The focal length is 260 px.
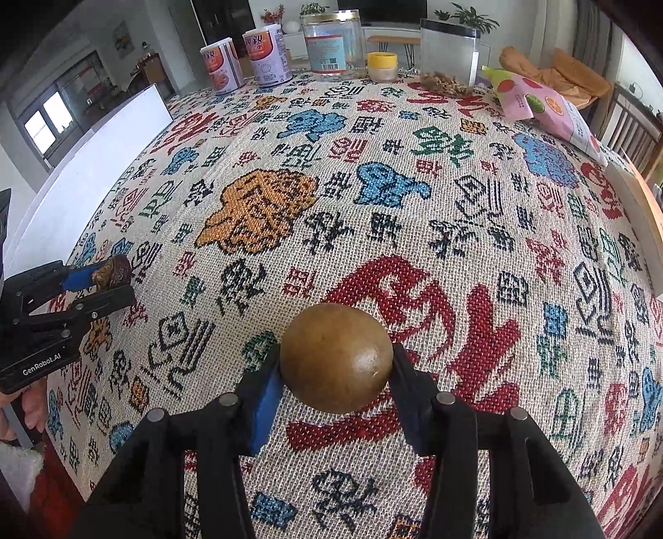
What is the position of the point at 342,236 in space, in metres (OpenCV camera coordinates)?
(0.005, -0.031, 0.159)

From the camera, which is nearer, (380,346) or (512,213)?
(380,346)

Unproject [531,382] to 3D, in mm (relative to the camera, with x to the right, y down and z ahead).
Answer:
(110, 54, 104)

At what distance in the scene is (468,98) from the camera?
25.4 cm

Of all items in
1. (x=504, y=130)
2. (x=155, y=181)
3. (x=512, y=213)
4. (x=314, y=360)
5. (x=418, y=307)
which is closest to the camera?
(x=314, y=360)

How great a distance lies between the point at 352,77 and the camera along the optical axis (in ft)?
0.998

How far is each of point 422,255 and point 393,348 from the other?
0.212 feet

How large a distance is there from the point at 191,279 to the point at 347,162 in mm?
154

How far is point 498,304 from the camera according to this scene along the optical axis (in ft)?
0.422

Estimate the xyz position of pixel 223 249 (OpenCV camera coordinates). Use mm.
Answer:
(-80, -26, 171)

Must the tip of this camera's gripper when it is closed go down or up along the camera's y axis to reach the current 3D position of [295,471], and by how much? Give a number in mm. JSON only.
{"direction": "down", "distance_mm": 56}

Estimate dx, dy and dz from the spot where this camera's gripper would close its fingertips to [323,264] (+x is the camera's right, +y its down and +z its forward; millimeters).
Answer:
(-8, -49, 25)

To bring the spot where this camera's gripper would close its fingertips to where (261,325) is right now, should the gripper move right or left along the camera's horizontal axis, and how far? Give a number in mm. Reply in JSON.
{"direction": "left", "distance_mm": 43}

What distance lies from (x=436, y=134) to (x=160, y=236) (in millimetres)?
282

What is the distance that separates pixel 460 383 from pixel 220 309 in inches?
5.72

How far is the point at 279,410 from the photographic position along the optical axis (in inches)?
4.64

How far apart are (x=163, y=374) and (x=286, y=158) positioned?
202 millimetres

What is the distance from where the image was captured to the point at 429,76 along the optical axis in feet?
0.818

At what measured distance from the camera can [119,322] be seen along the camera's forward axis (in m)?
0.155

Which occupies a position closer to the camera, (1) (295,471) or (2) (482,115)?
(1) (295,471)

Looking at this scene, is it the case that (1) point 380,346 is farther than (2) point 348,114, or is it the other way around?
(2) point 348,114

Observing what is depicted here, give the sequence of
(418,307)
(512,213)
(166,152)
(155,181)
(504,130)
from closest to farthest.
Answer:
(418,307), (512,213), (504,130), (155,181), (166,152)

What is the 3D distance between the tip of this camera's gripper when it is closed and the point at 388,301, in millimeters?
41

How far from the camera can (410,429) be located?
7.4 cm

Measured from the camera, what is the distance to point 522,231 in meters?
0.147

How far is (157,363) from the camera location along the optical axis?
0.135 meters

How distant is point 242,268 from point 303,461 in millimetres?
122
